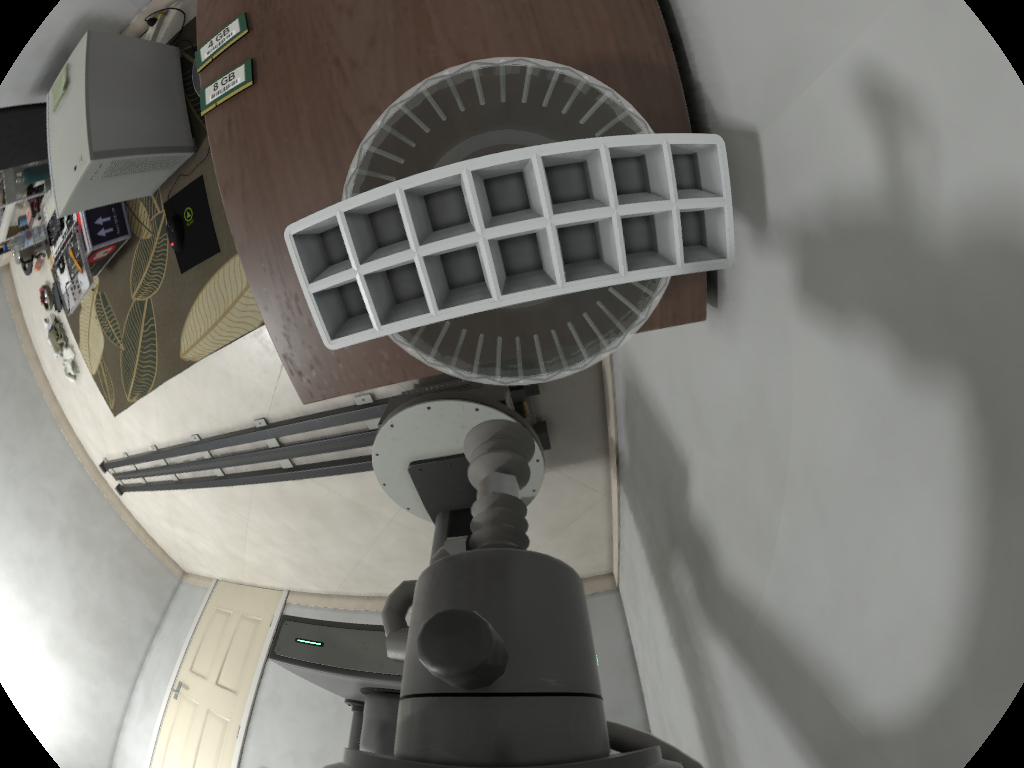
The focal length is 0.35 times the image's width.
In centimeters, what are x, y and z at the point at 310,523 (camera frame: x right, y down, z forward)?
(-90.4, 62.6, 134.4)

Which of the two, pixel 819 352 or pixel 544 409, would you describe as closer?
pixel 819 352

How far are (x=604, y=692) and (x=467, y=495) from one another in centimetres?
112.6

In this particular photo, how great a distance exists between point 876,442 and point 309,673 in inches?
24.70

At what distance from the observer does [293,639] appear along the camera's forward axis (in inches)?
13.16

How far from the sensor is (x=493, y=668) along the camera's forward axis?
0.040 metres

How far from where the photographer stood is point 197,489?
4.174 ft

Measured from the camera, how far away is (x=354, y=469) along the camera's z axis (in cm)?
112.2

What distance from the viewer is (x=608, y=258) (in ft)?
0.606

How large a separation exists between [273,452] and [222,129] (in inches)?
47.48

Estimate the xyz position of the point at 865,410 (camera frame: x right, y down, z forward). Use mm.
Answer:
(211, 16, 139)

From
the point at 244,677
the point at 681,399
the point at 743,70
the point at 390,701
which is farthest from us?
the point at 244,677

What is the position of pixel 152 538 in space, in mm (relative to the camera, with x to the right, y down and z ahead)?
(-2888, 1241, 1621)

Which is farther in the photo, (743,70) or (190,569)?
(190,569)

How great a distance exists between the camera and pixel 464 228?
17.5 cm

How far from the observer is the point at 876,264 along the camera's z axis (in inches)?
4.34

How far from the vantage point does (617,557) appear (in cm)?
134.7

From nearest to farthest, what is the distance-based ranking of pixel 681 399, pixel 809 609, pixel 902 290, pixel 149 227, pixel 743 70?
pixel 902 290 < pixel 743 70 < pixel 809 609 < pixel 681 399 < pixel 149 227

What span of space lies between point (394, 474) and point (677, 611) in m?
0.734

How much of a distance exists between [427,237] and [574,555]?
157.7 centimetres

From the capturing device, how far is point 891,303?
0.106 meters

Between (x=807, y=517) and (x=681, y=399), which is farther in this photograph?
(x=681, y=399)

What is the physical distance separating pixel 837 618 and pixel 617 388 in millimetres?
770
